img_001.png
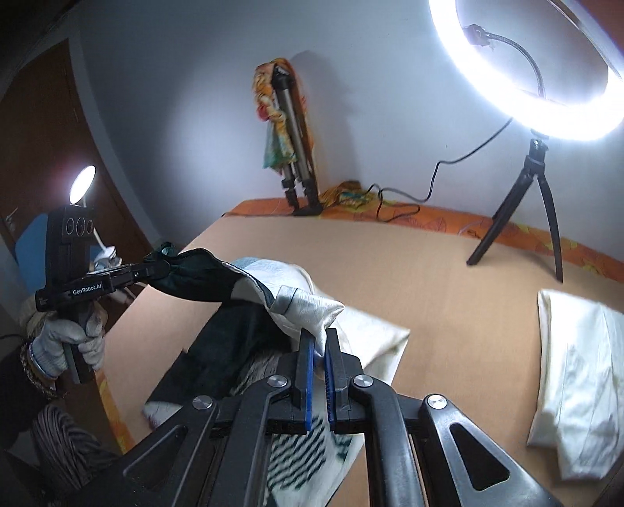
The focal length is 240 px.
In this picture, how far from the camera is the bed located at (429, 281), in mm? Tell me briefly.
295 millimetres.
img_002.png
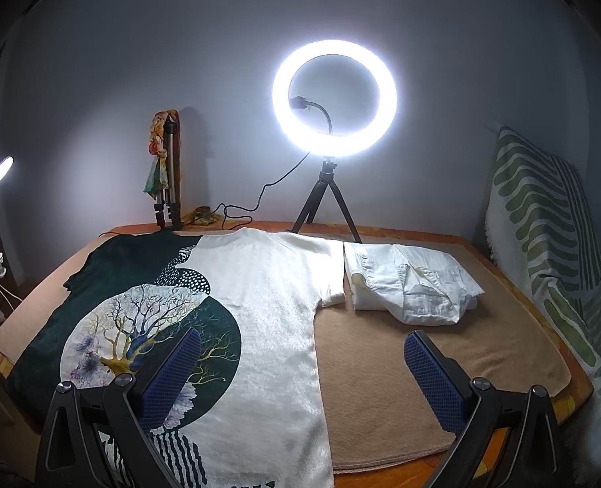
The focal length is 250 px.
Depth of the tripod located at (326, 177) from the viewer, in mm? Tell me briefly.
Maybe 545 millimetres.
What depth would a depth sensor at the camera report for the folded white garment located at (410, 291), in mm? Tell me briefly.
330 millimetres, roughly.
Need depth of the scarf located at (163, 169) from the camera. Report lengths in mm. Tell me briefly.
Close to 550 millimetres.
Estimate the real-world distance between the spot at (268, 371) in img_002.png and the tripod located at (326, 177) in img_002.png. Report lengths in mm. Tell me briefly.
Estimated: 428 millimetres.
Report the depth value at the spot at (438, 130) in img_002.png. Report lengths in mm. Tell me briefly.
Its depth is about 567 millimetres.
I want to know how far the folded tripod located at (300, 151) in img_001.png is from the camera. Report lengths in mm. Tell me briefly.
The depth is 423 millimetres.
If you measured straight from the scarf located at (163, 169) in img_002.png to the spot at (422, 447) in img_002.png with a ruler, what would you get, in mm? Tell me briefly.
About 730 millimetres, straight-line.
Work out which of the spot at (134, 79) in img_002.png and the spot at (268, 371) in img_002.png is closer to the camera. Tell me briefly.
Closer: the spot at (268, 371) in img_002.png
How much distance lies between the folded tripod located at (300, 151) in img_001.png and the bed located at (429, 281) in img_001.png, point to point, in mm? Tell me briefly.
roughly 329 millimetres
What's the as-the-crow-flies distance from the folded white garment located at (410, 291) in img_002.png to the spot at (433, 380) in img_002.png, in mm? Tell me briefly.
About 279 millimetres.
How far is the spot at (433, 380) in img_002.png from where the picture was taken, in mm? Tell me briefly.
The spot at (433, 380) in img_002.png sits about 74 millimetres away.
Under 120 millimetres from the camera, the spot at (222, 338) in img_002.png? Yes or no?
no
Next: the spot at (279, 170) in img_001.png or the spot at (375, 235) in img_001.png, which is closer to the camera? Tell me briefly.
The closer one is the spot at (375, 235) in img_001.png.
